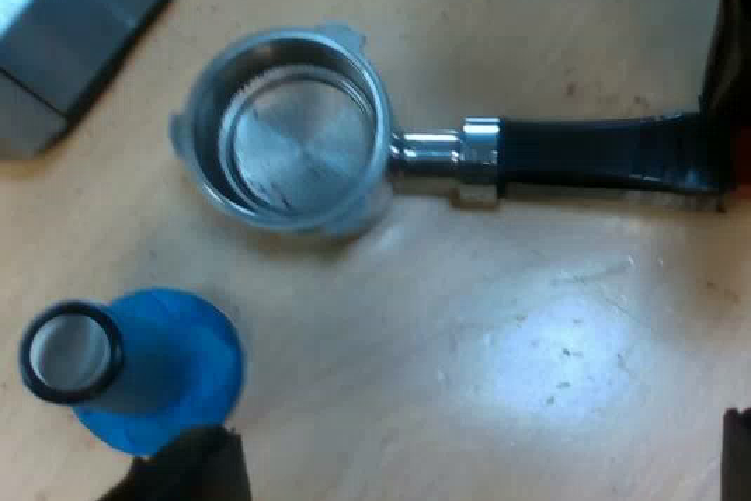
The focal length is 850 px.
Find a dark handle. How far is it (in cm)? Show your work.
Location: (678, 153)
Opposite edges: (499, 154), (729, 154)
Size in the image = 729 − 499 = 230 px
Physical size ≈ 6.9 cm
Depth = focal length × physical size ÷ size in the image = 850 × 6.9 ÷ 230 = 25.5 cm
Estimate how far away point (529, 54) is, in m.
0.29
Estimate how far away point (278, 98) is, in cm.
25.7
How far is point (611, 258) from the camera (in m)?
0.28
